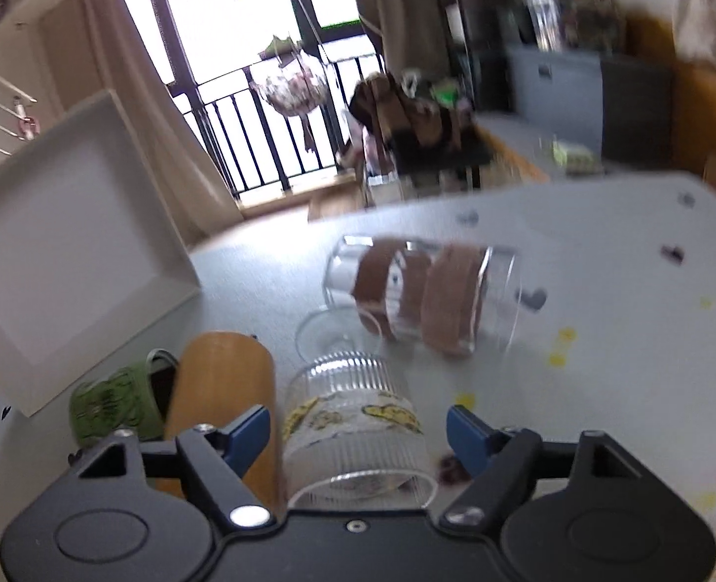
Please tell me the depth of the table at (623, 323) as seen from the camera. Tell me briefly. I'd say 238 millimeters.
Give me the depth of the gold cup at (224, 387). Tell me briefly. The depth is 197 millimeters.
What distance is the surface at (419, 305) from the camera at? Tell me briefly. Around 228 millimeters.
